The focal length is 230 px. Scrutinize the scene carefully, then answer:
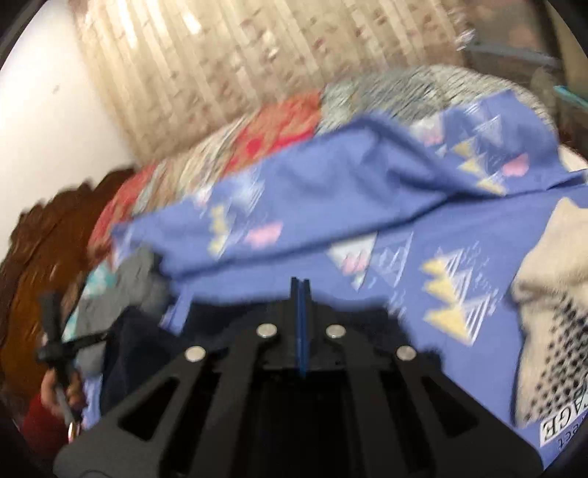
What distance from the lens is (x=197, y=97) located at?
3.250 feet

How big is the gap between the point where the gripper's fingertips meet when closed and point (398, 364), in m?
0.075

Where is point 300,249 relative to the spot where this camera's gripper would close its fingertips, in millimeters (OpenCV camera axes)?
(5, -10, 276)

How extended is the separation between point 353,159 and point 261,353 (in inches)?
14.88

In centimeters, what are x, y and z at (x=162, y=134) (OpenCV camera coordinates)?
(-83.2, -62.3, 113.1)

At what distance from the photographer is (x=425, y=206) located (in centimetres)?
32.9

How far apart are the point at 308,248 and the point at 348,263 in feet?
0.288

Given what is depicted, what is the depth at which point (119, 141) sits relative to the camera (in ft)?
3.652

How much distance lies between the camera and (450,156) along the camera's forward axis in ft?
1.020

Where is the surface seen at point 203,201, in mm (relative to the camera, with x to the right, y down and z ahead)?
(-237, -84, 537)

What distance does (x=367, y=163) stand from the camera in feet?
1.229

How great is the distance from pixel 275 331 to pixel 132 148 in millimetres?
1698

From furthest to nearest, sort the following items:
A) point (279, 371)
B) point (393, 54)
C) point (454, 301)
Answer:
point (393, 54)
point (454, 301)
point (279, 371)

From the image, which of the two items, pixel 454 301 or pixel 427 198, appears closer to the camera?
pixel 454 301

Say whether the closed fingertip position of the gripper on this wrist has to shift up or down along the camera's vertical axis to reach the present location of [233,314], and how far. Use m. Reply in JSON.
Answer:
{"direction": "down", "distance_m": 0.069}

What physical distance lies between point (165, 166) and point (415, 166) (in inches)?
29.56

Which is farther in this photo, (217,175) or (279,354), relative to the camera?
(217,175)

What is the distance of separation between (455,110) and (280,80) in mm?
899

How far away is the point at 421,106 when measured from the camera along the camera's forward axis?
327 mm

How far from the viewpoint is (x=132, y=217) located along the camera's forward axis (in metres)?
0.697

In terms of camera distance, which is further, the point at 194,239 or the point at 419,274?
the point at 194,239

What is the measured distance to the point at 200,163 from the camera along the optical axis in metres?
0.593

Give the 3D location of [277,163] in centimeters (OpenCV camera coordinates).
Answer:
(-4.0, -14.8, 45.5)

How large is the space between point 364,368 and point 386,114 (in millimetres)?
405

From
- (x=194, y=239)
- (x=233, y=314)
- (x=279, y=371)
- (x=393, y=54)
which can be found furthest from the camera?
(x=393, y=54)

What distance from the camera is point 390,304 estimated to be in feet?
0.852

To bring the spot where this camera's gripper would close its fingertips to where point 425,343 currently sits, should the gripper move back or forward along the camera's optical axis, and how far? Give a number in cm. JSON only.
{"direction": "forward", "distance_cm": 7.0}
